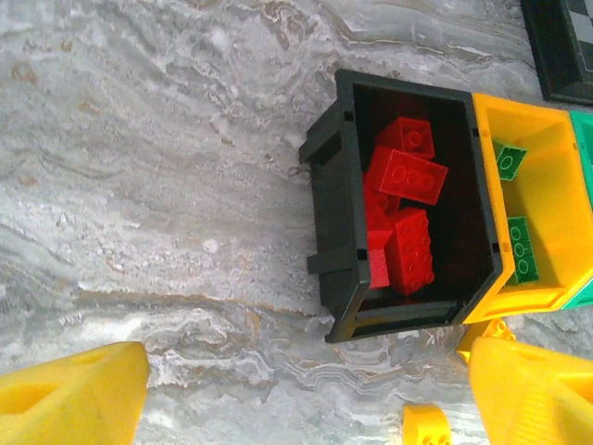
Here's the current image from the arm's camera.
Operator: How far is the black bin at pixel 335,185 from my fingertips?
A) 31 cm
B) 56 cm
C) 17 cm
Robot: C
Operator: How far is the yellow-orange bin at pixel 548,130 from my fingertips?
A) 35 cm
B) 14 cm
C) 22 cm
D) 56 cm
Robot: A
